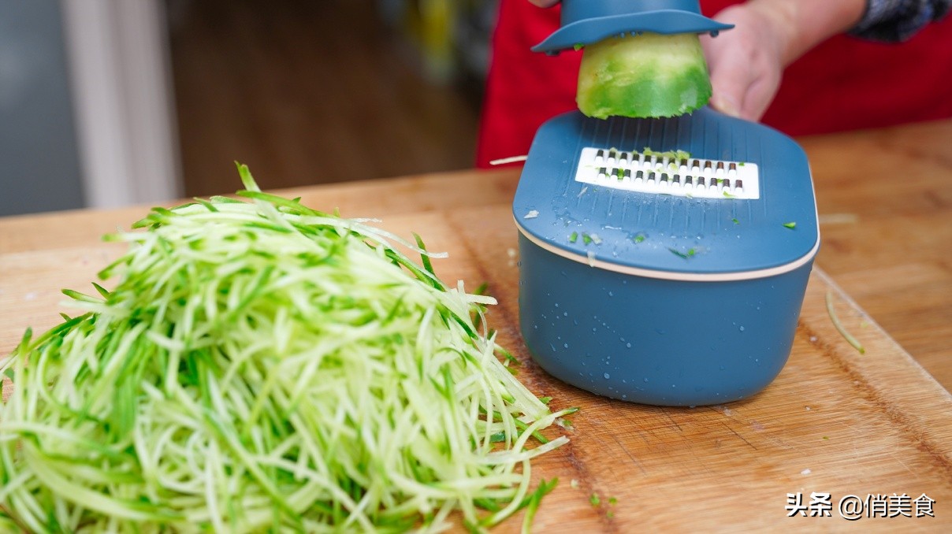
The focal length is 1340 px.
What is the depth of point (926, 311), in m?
0.678
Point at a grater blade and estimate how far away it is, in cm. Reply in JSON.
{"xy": [668, 173], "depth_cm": 58.0}
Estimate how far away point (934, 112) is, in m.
0.921
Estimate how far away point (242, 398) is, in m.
0.508
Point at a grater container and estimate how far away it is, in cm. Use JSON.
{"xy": [664, 254], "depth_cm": 53.6}
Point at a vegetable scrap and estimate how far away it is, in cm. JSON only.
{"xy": [840, 324], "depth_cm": 63.7}
